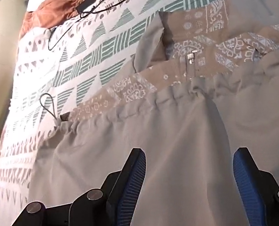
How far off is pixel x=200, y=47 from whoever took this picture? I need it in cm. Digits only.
24
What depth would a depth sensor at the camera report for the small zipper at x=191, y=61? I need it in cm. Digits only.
23
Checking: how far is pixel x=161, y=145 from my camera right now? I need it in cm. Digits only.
21
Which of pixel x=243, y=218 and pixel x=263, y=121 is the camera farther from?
pixel x=263, y=121
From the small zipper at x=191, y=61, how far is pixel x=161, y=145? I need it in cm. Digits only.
10
